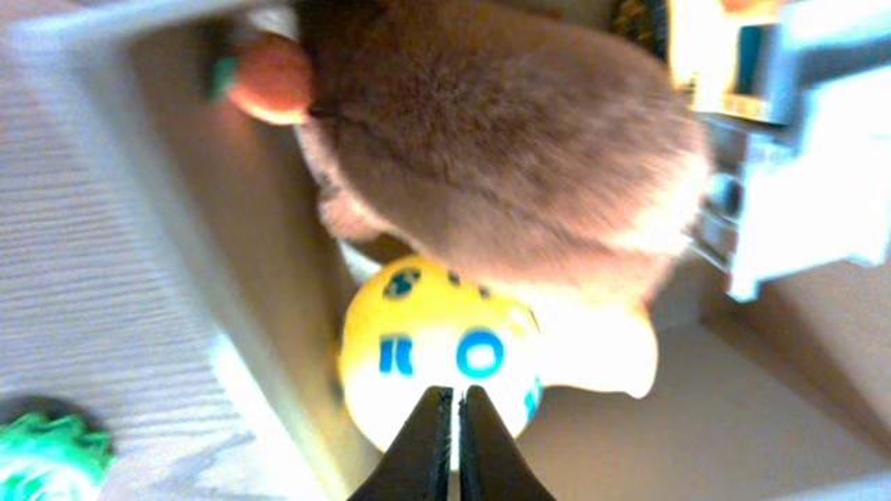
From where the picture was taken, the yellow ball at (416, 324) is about 11 centimetres away.
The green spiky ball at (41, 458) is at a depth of 20 centimetres.
